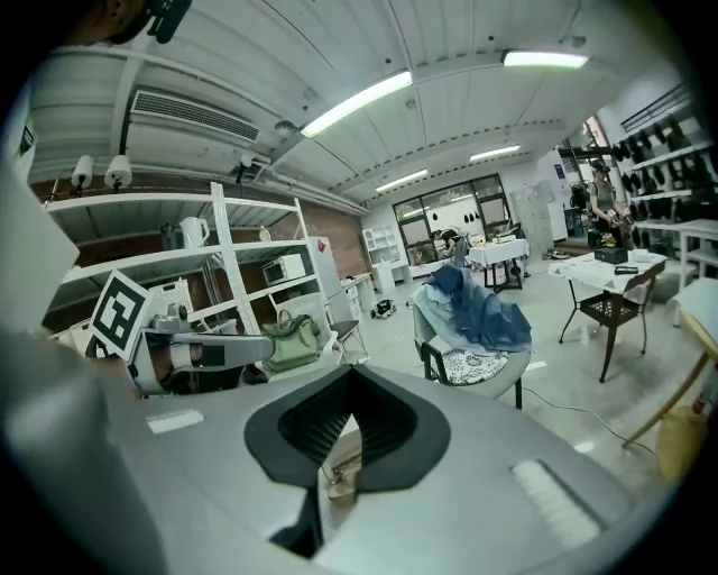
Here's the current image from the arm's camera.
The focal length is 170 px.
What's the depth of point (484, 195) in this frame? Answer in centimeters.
Roughly 370.5 centimeters from the viewpoint.
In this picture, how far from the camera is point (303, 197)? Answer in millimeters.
2783 millimeters or so.
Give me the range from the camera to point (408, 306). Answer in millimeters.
The camera is 2910 millimeters from point (408, 306).
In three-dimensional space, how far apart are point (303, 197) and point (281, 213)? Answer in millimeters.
approx 1176 millimeters
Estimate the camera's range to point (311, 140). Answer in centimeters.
It's 192.0 centimeters away.
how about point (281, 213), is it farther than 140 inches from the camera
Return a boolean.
false
